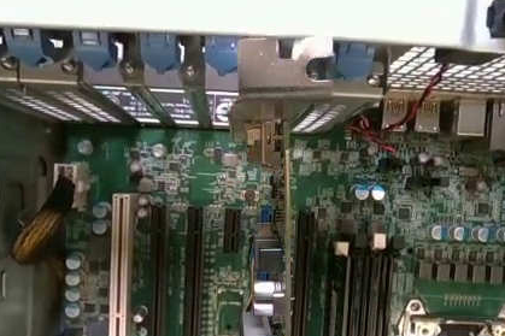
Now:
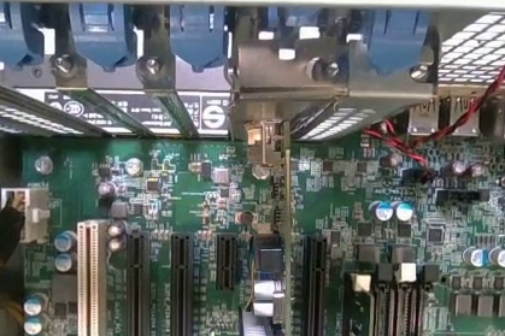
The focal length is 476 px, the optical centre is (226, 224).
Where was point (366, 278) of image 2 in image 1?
[345, 244]
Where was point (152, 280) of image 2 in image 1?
[170, 244]
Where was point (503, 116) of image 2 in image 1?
[457, 117]
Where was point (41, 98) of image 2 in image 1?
[104, 92]
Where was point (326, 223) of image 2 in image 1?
[314, 201]
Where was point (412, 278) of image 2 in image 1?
[383, 246]
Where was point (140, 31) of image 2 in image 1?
[182, 46]
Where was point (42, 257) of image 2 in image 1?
[81, 223]
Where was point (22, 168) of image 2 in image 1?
[67, 149]
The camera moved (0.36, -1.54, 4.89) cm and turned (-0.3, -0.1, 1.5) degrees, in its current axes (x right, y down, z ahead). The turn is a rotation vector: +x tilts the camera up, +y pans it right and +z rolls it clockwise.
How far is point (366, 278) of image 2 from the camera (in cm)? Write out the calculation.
In image 1: (345, 244)
Lens distortion: small
With the camera's turn undone = (345, 244) rotated by (0.3, 0.1, -1.5) degrees = (346, 238)
Shift in y = 238 − 278 = -40 px
Pixels from centre = 238 − 224 = 14 px
Depth = (focal length × move down − pixels from centre × move ahead) / shift = (476 × (-1.54) − 14 × 4.89) / (-40) = (-733.04 − 68.46) / (-40) = -801.5 / (-40) = 20.0 cm
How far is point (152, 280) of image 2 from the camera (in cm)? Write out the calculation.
In image 1: (170, 244)
Lens distortion: small
With the camera's turn undone = (170, 244) rotated by (0.3, 0.1, -1.5) degrees = (171, 243)
Shift in y = 243 − 280 = -37 px
Pixels from centre = 243 − 224 = 19 px
Depth = (focal length × move down − pixels from centre × move ahead) / shift = (476 × (-1.54) − 19 × 4.89) / (-37) = (-733.04 − 92.91) / (-37) = -825.95 / (-37) = 22.3 cm
